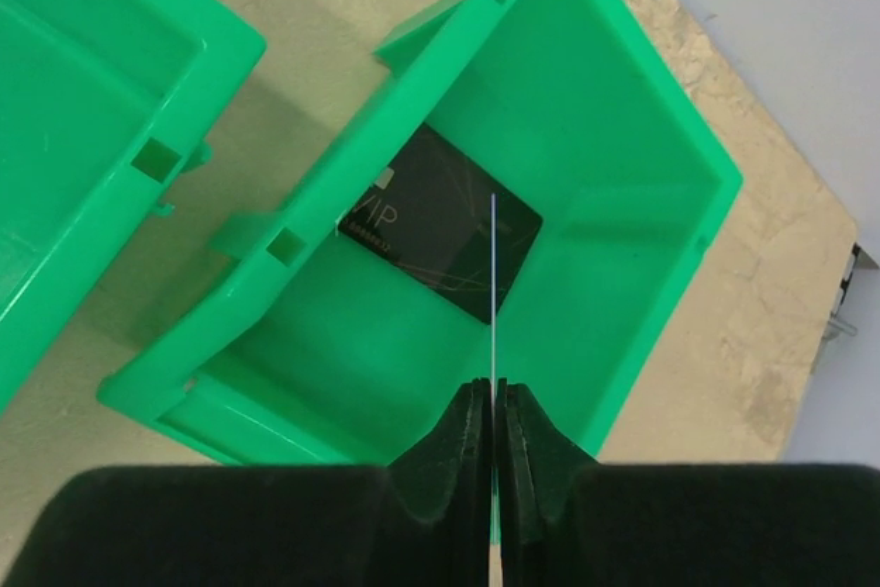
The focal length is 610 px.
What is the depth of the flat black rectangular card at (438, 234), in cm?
24.9
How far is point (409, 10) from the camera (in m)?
0.235
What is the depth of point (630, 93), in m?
0.214
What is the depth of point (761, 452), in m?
0.389
